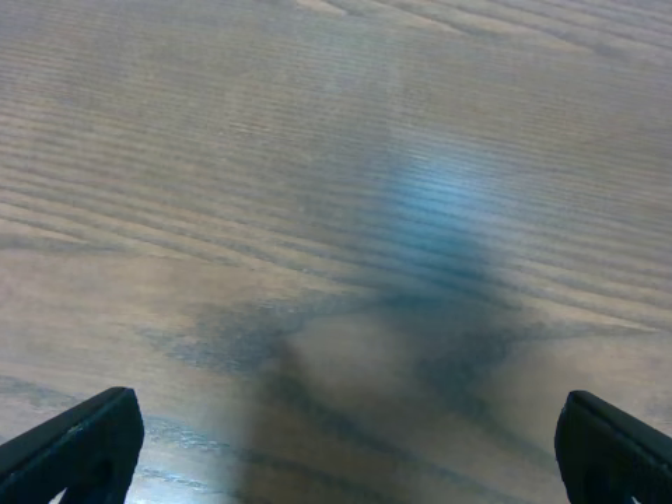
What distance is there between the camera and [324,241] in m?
0.218

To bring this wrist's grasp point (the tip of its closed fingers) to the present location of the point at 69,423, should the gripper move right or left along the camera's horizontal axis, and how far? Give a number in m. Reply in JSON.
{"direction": "left", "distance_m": 0.046}

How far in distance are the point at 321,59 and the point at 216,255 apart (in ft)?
0.446

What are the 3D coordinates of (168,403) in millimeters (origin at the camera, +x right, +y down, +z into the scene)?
(-67, 61, 184)

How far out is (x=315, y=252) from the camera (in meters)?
0.215

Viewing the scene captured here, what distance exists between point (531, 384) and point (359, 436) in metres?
0.078

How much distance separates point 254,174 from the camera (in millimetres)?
232

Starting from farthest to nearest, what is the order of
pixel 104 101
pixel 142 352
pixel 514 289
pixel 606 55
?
pixel 606 55, pixel 104 101, pixel 514 289, pixel 142 352

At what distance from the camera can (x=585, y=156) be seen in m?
0.248

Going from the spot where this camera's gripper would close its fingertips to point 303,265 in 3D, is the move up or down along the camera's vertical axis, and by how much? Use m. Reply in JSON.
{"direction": "up", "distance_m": 0.028}

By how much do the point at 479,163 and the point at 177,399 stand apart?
186 mm

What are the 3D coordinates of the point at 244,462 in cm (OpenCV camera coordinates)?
(-3.6, 8.2, 17.6)

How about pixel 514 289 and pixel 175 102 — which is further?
pixel 175 102

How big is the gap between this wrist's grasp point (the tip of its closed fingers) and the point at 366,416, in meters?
0.097

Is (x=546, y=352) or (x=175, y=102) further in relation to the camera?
(x=175, y=102)

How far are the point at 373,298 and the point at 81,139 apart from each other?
6.71 inches

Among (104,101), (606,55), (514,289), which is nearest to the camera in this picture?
(514,289)

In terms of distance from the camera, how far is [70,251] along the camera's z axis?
8.26 inches

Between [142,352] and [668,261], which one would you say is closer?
[142,352]

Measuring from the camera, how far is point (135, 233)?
0.215 meters

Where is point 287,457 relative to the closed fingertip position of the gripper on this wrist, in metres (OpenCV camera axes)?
(-0.020, 0.046, 0.082)

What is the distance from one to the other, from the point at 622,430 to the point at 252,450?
0.140 m

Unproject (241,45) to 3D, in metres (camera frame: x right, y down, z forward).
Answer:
(-0.056, -0.122, 0.269)

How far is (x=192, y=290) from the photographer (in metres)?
0.205

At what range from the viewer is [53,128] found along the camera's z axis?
9.36 inches

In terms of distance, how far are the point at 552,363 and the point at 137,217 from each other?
0.202 meters

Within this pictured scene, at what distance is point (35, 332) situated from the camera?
0.634ft
